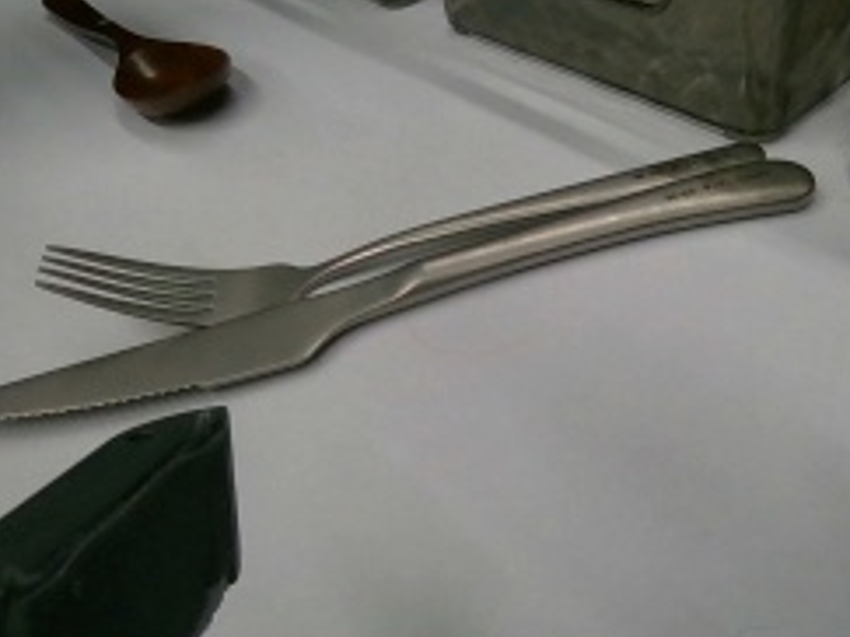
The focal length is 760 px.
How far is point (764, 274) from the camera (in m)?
0.18
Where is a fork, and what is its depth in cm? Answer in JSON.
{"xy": [173, 295], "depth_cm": 20.4}
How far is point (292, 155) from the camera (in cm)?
25.2
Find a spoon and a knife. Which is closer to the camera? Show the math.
Spoon: pixel (173, 71), depth ≈ 27.2 cm
Knife: pixel (271, 341), depth ≈ 18.7 cm
Depths: 18.7 < 27.2
Closer: knife
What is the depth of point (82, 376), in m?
0.19
